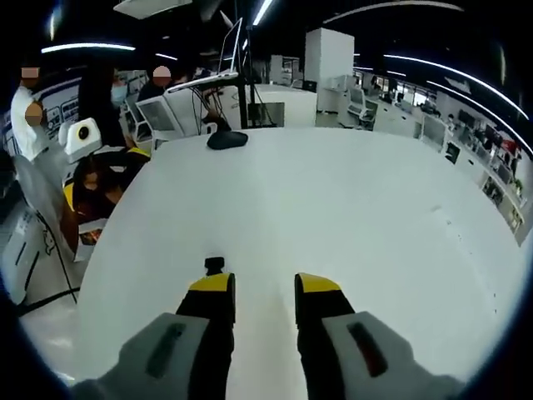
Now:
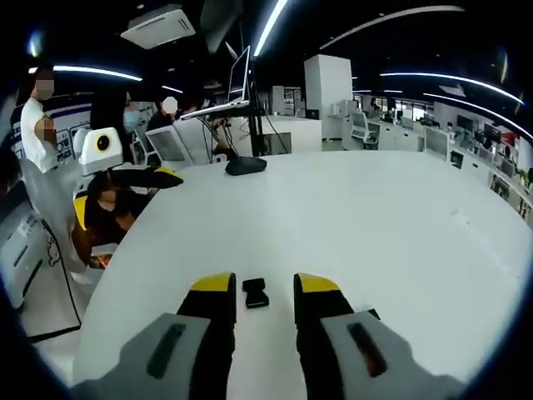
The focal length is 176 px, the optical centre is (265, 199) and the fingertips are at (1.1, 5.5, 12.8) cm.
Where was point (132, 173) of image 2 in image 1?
[111, 155]
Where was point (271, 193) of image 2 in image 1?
[256, 173]
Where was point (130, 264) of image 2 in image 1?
[118, 249]
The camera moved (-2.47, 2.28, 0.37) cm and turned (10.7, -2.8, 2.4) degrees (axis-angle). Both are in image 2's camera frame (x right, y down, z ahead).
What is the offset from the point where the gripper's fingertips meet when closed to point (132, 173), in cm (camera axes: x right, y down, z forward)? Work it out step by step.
Match in image 1: (111, 155)
Lens distortion: too large to triangulate
Depth by eye ≈ 21.5 cm
Right of the camera ≈ -20.9 cm
Down from the camera ≈ -4.0 cm
From the fingertips = (right, down, depth) − fingertips = (-20.9, -4.0, 21.5) − (1.1, 5.5, 12.8) = (-22.0, -9.5, 8.7) cm
Would closing now pinch that exact spot? no
